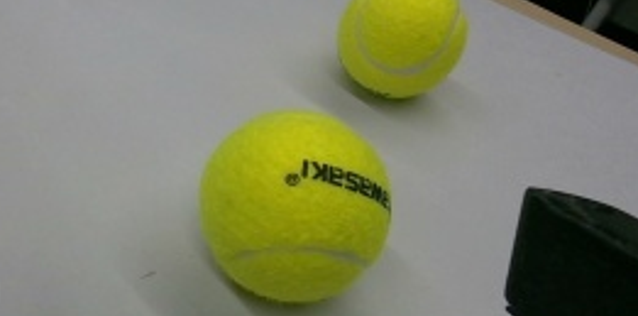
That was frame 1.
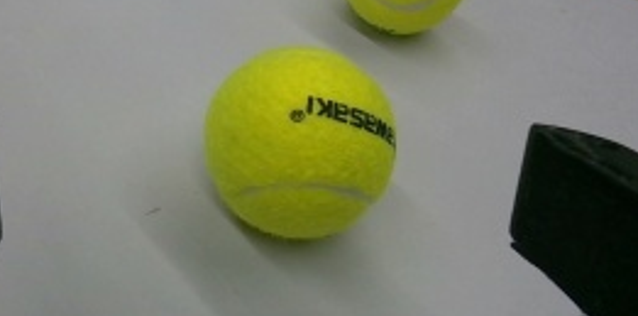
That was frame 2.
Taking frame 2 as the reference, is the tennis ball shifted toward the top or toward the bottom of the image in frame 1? Toward the bottom
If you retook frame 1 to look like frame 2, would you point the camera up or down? Down
